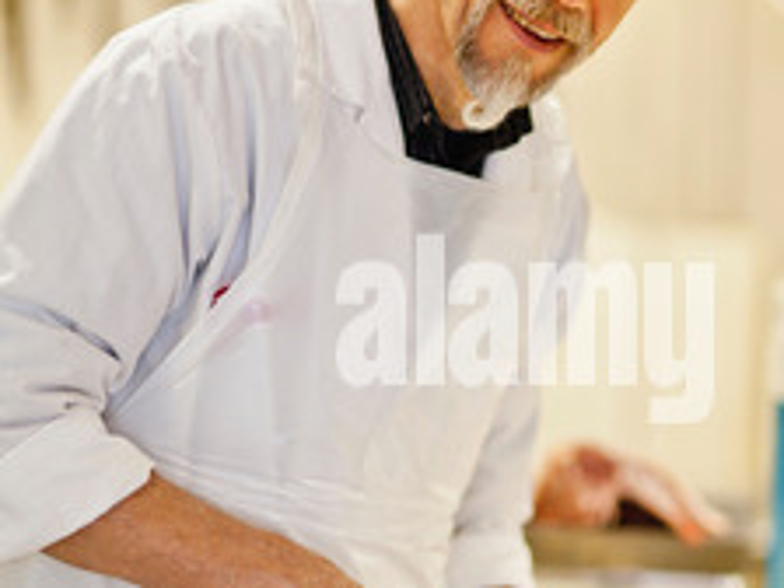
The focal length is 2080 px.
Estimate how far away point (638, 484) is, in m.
2.41
